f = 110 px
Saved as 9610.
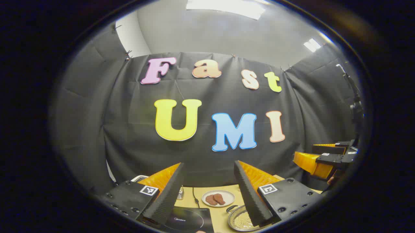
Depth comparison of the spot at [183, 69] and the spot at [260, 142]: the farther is the spot at [183, 69].
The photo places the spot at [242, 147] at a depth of 662 mm.
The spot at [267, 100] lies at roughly 784 mm from the camera.
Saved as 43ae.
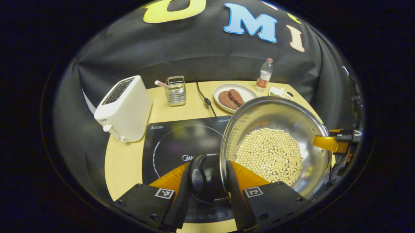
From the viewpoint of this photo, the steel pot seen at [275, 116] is 201 mm away.
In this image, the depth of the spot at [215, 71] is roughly 431 mm.
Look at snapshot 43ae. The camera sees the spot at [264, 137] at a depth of 193 mm.
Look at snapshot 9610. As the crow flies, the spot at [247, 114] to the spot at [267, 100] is 277 mm.
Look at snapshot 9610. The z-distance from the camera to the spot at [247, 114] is 720 mm.
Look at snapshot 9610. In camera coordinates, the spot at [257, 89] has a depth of 809 mm.
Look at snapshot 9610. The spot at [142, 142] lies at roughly 588 mm from the camera.
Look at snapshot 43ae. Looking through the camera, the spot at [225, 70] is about 425 mm away.
